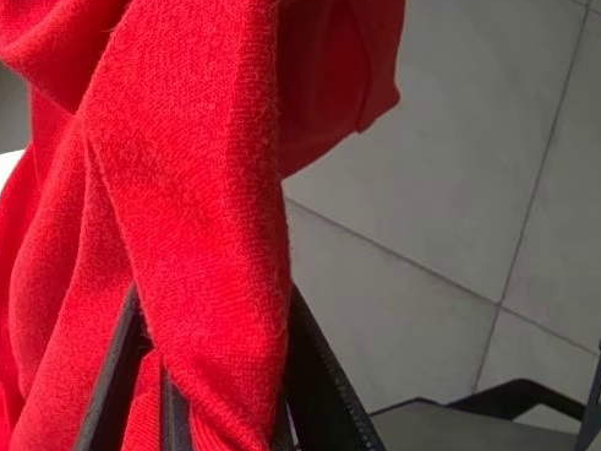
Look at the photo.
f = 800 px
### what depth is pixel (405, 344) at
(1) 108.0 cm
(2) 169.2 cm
1

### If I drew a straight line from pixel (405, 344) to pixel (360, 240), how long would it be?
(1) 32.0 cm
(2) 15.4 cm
2

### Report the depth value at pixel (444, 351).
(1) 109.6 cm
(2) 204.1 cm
1

